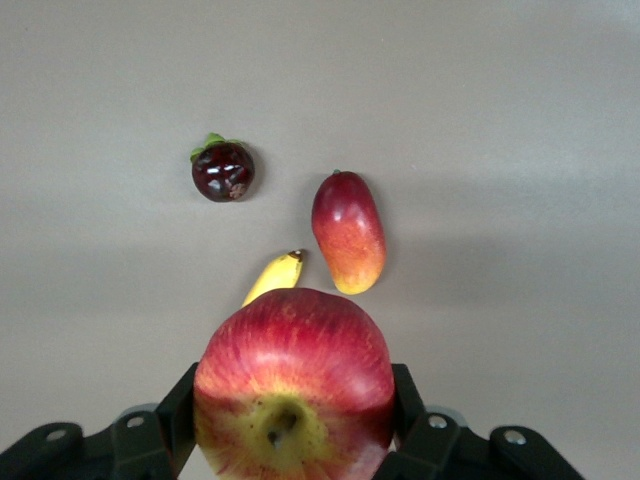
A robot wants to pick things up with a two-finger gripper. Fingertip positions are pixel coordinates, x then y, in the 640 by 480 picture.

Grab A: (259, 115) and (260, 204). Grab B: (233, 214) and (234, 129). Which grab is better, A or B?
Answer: B

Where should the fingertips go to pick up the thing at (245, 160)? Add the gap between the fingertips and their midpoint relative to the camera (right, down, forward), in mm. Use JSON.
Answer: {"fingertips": [[224, 211], [231, 132]], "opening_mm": 80, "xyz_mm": [-96, -73, 393]}

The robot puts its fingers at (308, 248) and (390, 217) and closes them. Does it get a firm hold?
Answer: Yes

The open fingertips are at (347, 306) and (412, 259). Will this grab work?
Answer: No

